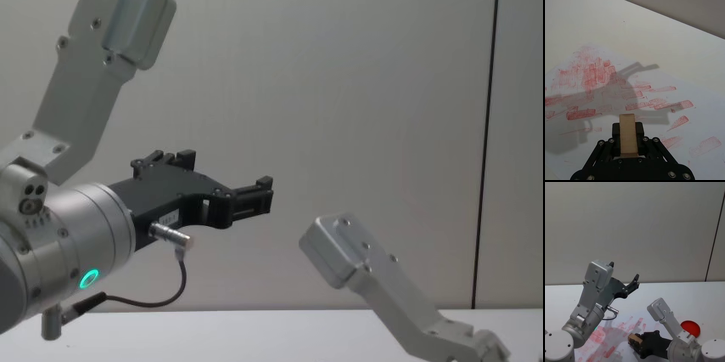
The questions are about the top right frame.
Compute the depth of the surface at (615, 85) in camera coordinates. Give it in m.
0.24
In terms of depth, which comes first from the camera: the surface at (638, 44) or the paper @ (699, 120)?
paper @ (699, 120)
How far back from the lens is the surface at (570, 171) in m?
0.17
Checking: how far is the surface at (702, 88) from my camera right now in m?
0.24
